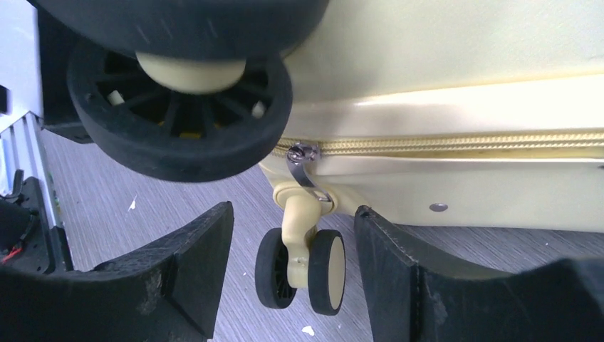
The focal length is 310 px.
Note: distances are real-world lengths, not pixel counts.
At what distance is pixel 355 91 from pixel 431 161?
48mm

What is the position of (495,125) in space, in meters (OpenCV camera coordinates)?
(0.077, -0.019, 0.120)

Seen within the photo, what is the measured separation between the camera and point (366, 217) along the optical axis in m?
0.126

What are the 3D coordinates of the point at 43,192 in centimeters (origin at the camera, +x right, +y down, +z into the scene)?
(-39.5, 2.7, 47.2)

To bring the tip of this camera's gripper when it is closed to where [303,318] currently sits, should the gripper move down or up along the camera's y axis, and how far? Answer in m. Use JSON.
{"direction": "down", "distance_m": 0.107}

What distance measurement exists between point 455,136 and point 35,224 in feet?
1.762

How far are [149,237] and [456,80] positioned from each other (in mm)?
362

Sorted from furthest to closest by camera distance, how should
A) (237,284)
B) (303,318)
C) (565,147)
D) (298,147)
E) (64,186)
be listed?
(64,186) → (237,284) → (303,318) → (298,147) → (565,147)

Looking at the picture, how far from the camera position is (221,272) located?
0.130 metres

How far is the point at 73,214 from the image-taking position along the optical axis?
43.0 cm

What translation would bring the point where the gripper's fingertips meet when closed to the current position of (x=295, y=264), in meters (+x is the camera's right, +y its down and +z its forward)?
(0.001, 0.036, 0.035)

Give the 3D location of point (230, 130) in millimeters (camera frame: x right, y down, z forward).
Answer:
(-21, -14, 97)

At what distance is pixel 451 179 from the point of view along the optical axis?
0.158 meters

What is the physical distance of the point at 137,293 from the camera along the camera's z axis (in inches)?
2.42

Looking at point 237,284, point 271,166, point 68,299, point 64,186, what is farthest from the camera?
point 64,186

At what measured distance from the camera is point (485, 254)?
24.7 centimetres

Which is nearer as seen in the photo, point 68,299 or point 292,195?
point 68,299

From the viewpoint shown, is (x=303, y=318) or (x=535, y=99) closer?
(x=535, y=99)

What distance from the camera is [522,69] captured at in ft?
0.357

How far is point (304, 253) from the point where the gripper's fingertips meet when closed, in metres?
0.045

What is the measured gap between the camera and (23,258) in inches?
15.87

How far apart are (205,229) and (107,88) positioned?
0.055m

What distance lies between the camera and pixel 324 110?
5.69 inches

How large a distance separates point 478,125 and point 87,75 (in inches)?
5.57

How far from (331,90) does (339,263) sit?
0.376 feet

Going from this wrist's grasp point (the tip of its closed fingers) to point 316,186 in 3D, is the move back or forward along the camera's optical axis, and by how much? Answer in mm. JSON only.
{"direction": "forward", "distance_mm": 37}

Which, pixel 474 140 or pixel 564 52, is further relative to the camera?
pixel 474 140
